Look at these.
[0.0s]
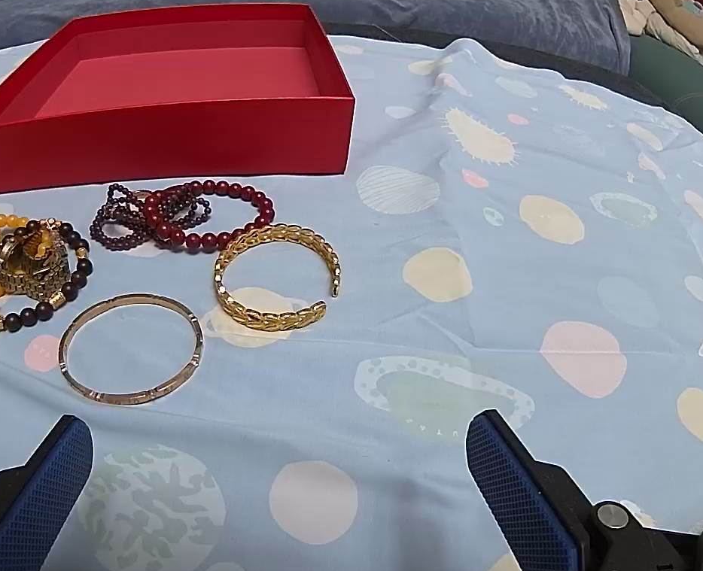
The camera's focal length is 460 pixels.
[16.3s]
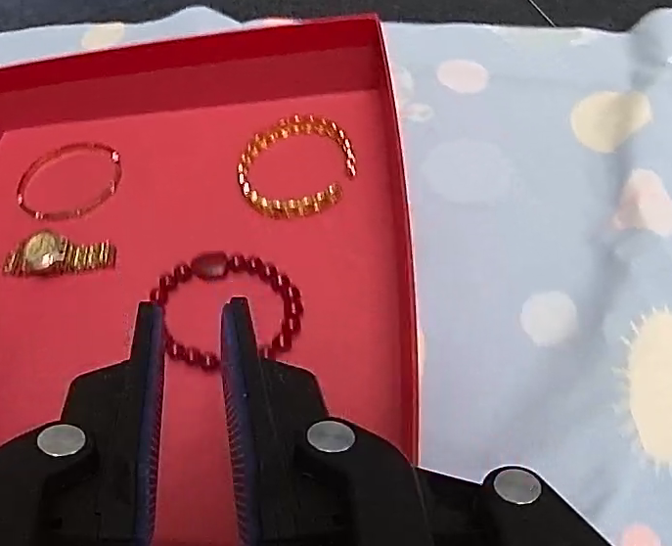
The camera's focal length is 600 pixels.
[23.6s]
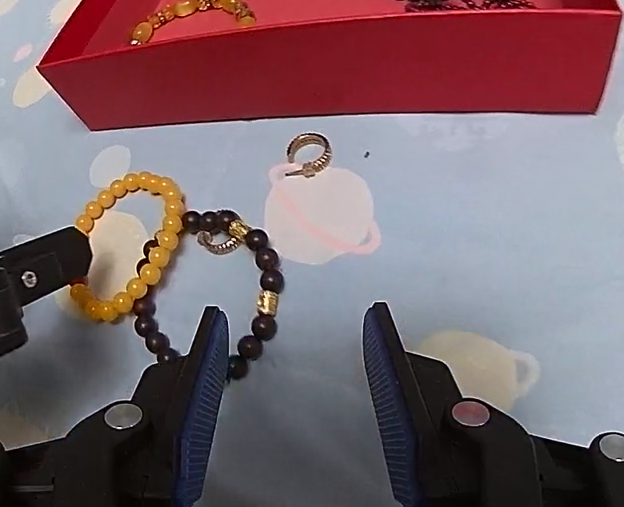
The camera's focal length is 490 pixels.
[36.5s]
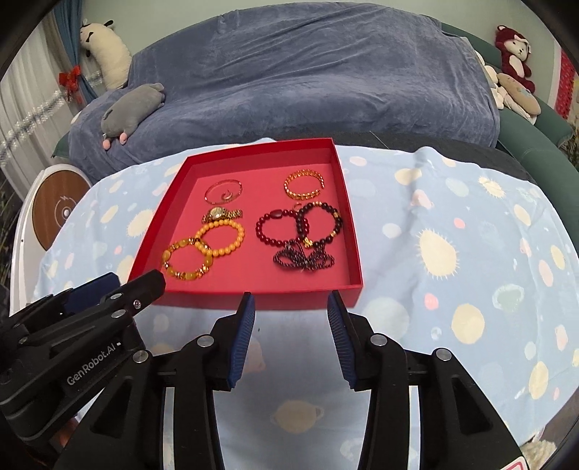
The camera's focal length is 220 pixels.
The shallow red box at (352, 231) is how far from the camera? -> The depth is 20 cm.
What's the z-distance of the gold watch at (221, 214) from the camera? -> Roughly 29 cm.
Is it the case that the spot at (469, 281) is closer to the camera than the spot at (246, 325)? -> no
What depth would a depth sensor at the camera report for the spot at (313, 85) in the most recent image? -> The spot at (313, 85) in the most recent image sits about 76 cm away.
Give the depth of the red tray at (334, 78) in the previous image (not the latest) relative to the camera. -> It's about 18 cm away.
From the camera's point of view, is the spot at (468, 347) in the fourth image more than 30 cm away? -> no
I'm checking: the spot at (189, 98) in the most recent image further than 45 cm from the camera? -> yes
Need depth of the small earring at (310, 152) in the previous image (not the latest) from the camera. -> Around 19 cm.
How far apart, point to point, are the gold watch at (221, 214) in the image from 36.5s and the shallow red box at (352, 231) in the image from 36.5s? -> Roughly 17 cm in a straight line.
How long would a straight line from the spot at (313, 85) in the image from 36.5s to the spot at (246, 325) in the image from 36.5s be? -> That's roughly 96 cm.
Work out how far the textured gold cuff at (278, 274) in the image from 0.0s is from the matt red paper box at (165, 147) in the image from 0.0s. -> Roughly 10 cm.
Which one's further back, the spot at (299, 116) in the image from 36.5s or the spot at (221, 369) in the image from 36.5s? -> The spot at (299, 116) in the image from 36.5s lies farther out.
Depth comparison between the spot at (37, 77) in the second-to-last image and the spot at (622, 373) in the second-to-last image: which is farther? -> The spot at (37, 77) in the second-to-last image, it's more distant.
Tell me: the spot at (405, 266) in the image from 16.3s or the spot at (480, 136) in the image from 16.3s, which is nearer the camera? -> the spot at (405, 266) in the image from 16.3s
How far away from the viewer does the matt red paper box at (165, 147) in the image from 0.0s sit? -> It's 24 cm away.
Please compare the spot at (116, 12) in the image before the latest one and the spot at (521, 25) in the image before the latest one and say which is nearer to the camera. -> The closer one is the spot at (521, 25) in the image before the latest one.
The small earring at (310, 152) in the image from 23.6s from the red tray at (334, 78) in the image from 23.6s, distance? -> Around 3 cm.
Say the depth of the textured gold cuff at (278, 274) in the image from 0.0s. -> Close to 21 cm.
